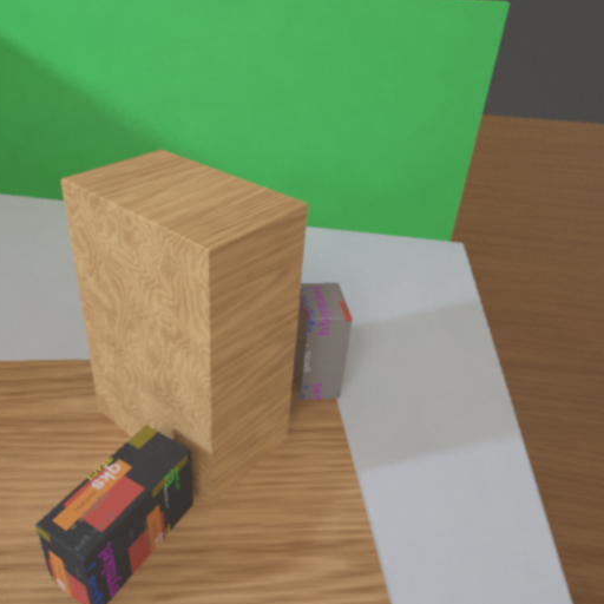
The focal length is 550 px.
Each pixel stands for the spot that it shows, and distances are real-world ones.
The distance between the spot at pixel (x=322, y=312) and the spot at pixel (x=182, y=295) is 130 millimetres.
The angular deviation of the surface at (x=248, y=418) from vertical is 0°.
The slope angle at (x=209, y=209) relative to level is 0°.
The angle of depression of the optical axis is 34°.
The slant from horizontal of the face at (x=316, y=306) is 0°.
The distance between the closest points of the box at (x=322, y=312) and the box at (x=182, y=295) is 33 millimetres.
